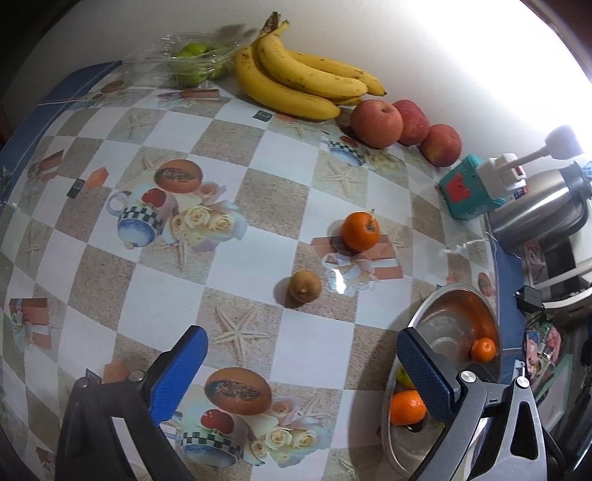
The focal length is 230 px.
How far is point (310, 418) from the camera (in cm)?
15.7
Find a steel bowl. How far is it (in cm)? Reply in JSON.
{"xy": [455, 316], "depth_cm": 23.0}
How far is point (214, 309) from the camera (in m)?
0.16
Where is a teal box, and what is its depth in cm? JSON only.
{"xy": [461, 186], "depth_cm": 25.8}
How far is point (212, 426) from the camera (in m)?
0.13
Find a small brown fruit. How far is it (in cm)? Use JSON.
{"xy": [305, 283], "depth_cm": 16.9}
